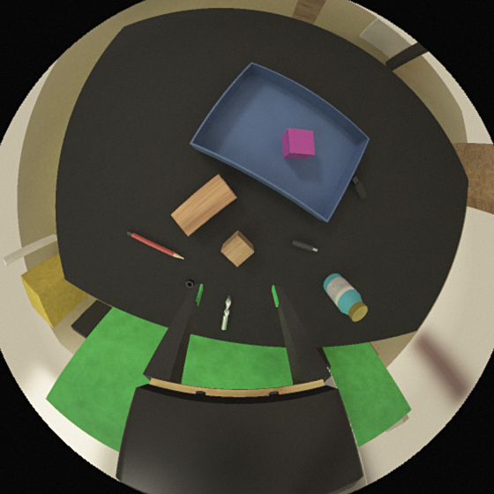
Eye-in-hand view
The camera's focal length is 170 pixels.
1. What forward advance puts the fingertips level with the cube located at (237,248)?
7.9cm ahead.
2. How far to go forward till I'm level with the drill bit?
9.0cm in the pointing direction.
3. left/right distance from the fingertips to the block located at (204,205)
From here, 4.5cm to the left.
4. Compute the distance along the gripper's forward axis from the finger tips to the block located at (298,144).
8.8cm more.
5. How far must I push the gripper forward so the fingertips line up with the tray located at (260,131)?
The tray: 12.6cm.
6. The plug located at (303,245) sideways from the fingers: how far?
Approximately 10.3cm to the right.
